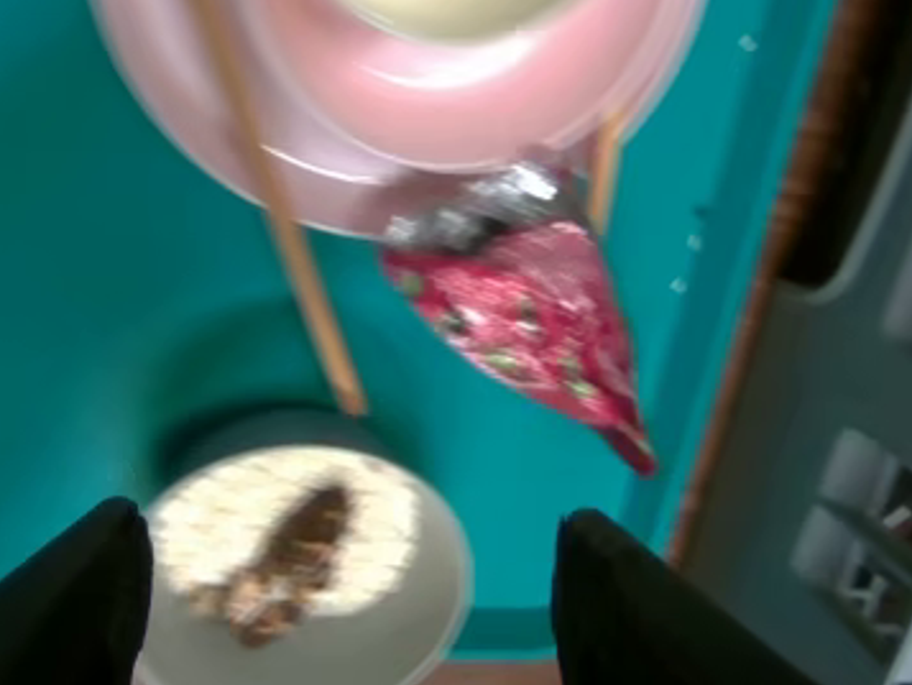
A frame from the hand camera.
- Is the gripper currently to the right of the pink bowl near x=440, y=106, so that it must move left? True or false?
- false
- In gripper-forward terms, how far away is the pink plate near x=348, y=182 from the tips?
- approximately 18.5 cm
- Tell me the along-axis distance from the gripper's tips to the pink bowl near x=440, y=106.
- approximately 15.1 cm
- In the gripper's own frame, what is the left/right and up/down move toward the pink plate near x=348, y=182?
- left: 0.2 cm, down: 2.9 cm
